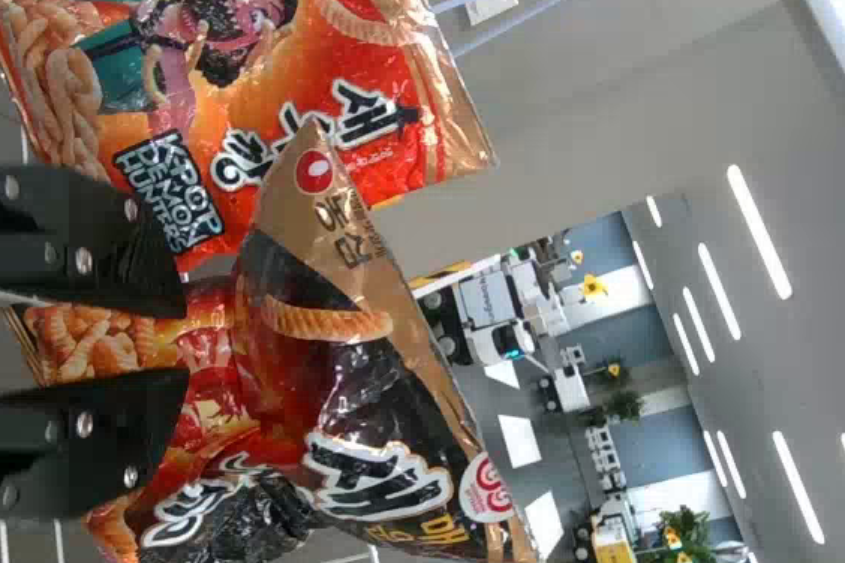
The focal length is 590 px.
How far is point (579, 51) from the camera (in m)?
1.29
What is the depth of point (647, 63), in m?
1.22
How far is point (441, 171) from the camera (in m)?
0.28
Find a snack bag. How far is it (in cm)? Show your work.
Position in the image: (165, 89)
Endpoints: (26, 127), (481, 127)
Span in the image = 481 - 26 = 455 px
Physical span: about 21.5 cm
Distance = focal length * physical span / span in the image = 590 * 21.5 / 455 = 27.9 cm
